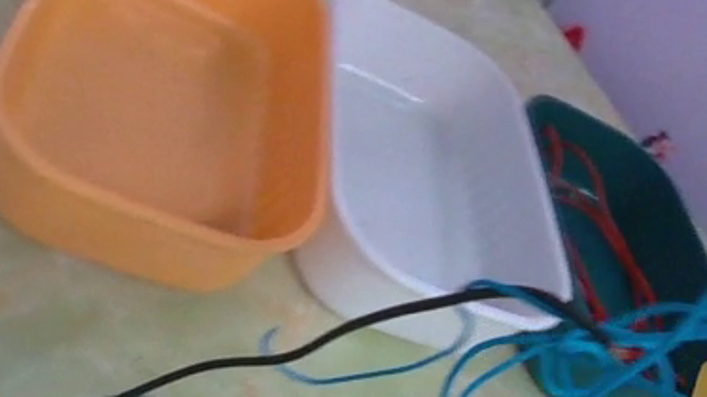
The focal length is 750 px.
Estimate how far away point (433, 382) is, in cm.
41.6
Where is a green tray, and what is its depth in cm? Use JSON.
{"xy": [655, 222], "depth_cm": 59.7}
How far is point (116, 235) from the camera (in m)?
0.320
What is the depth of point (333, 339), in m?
0.384
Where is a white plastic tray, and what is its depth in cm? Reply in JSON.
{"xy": [439, 203], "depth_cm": 52.3}
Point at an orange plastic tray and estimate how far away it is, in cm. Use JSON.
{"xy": [157, 89], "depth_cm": 44.3}
